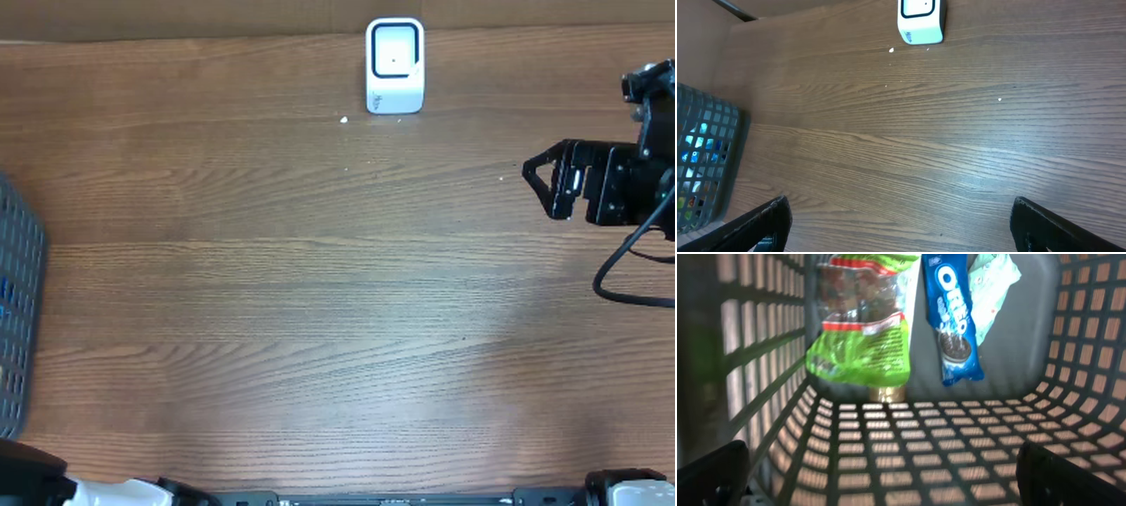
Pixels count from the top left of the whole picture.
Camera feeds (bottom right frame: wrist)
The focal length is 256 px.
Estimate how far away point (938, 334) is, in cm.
34.5
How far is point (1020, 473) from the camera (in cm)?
8.6
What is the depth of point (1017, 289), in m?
0.374
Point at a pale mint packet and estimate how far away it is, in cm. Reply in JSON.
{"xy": [995, 279], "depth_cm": 32.4}
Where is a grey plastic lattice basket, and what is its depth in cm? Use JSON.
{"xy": [1086, 340], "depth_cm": 33.4}
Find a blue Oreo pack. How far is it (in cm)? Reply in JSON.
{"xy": [953, 310], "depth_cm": 31.8}
